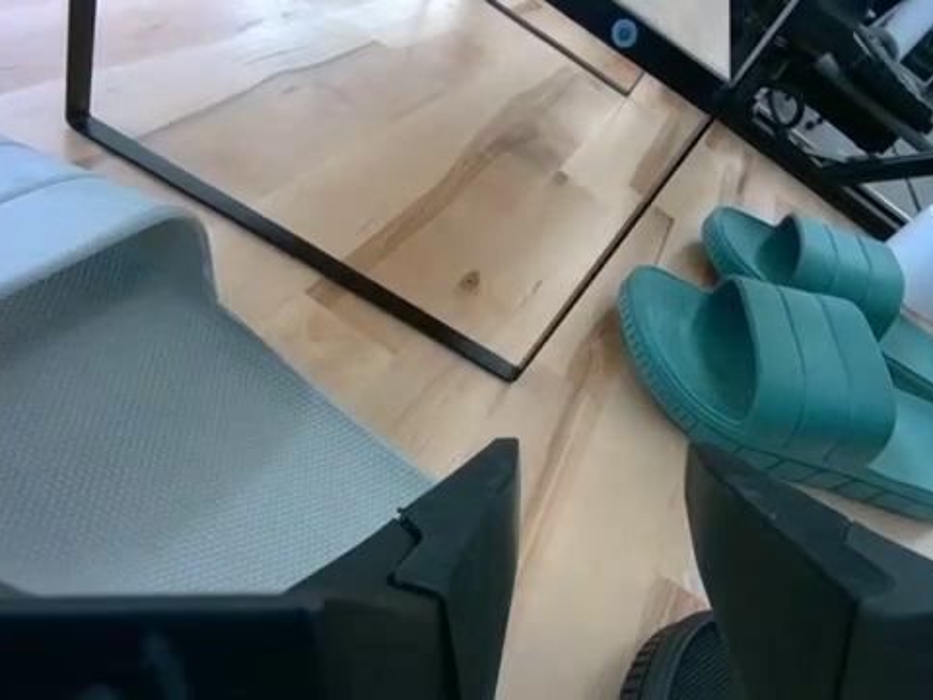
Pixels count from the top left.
**Looking down the gripper's axis, how far ahead of the tips is the grey slide @ (146, 467)?
1) 4.4 centimetres 2) 9.7 centimetres**
1

**What left-right shift would put the TCP in line with the grey slide @ (146, 467)?
1) right by 11.3 centimetres 2) left by 11.3 centimetres**
2

**Am I, at my fingertips, closer than 16 centimetres to the teal slide @ (807, 255)?
1) Yes 2) No**
2

**Estimate the vertical offset, in the tool frame, from the end-effector axis to the grey slide @ (146, 467).
1) up by 2.6 centimetres 2) down by 2.6 centimetres**
2

